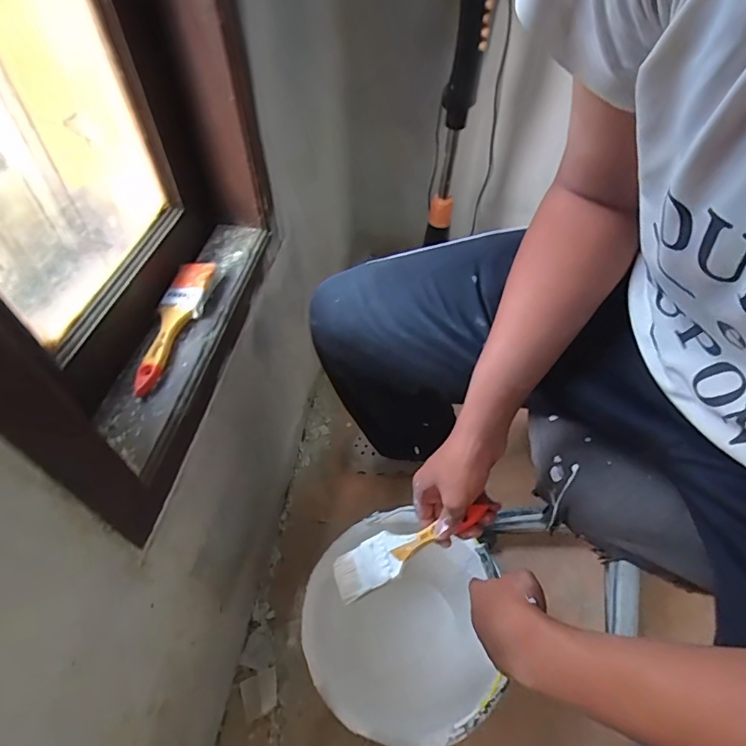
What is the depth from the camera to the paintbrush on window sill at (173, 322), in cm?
54.6
